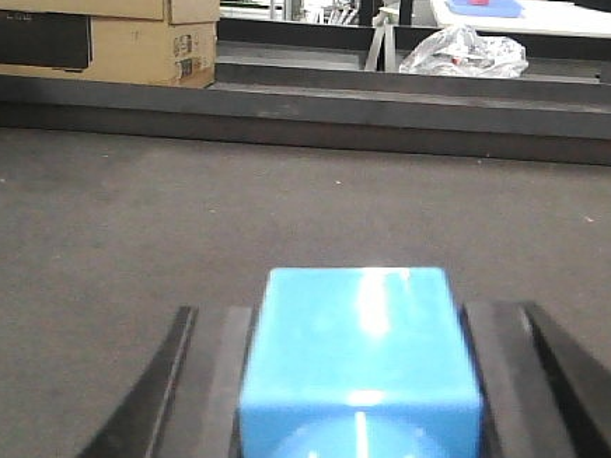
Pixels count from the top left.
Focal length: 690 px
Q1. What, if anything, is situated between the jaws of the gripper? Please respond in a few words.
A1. A shiny, light blue, block-like object

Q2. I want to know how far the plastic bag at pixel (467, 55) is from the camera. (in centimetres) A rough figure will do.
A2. 151

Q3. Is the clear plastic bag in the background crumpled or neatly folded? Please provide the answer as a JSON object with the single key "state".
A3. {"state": "crumpled"}

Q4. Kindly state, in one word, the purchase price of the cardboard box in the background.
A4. Unknown

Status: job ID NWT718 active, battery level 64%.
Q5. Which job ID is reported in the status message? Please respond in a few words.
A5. Job ID NWT718

